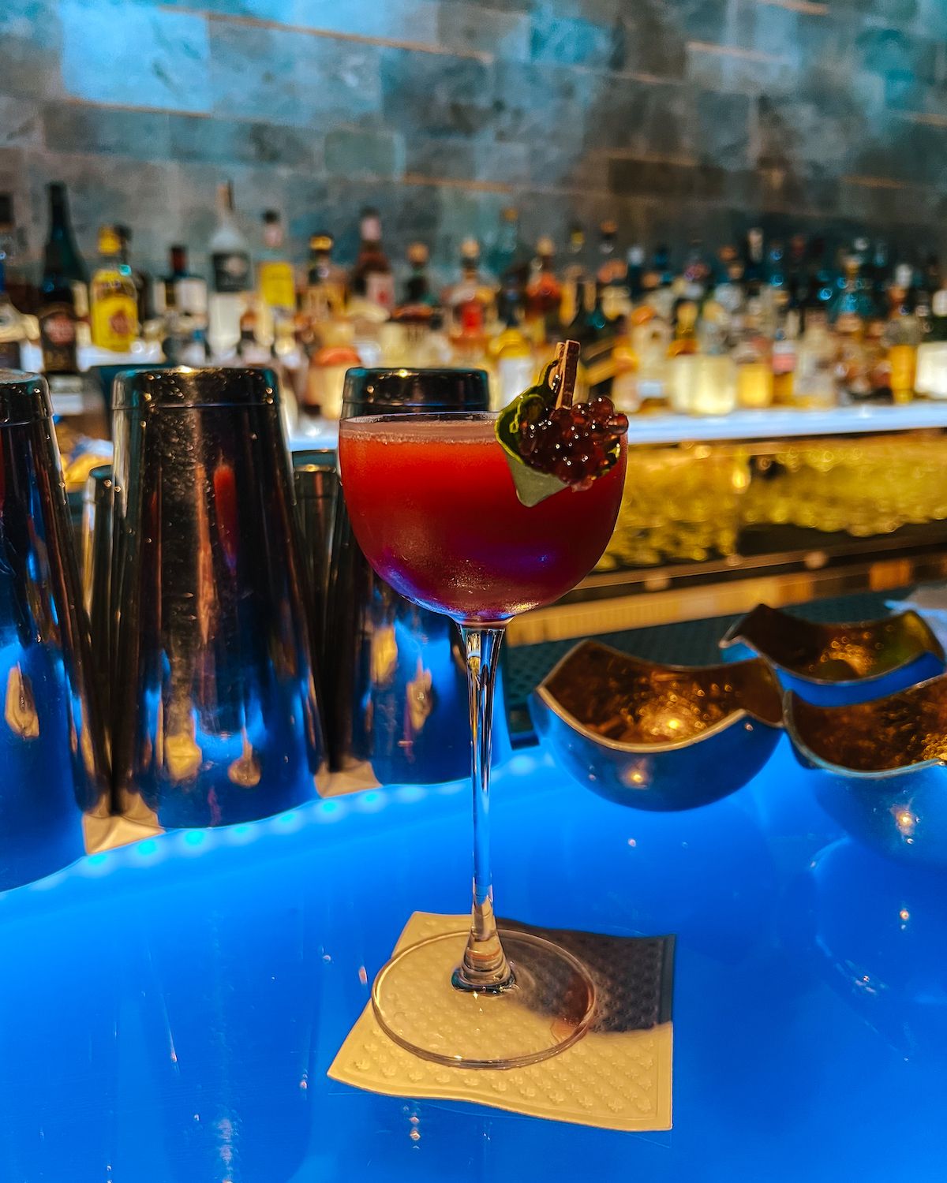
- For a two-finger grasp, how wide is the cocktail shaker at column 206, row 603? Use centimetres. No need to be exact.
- The physical width of the cocktail shaker at column 206, row 603 comes out to 7 cm.
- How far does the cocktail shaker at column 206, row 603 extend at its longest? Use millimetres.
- Judging from the image, the cocktail shaker at column 206, row 603 is about 177 mm long.
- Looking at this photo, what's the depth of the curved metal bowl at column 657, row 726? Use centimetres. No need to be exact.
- The estimated depth of the curved metal bowl at column 657, row 726 from the camera is 75 cm.
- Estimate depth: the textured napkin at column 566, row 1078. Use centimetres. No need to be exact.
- In this image, the depth of the textured napkin at column 566, row 1078 is roughly 55 cm.
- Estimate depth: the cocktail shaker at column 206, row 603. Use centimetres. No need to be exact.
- From the lens, the cocktail shaker at column 206, row 603 is about 62 cm away.
